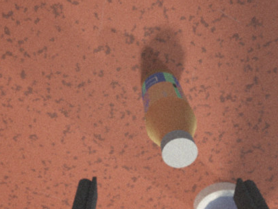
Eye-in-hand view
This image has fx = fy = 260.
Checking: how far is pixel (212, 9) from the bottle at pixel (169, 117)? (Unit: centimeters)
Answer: 16.0 cm
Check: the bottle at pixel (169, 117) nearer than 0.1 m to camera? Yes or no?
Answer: no
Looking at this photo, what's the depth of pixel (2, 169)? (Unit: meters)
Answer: 0.409 m
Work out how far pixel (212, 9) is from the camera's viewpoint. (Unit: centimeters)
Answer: 31.8 cm
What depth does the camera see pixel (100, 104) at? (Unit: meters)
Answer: 0.368 m
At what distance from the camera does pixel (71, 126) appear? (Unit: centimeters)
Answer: 38.1 cm
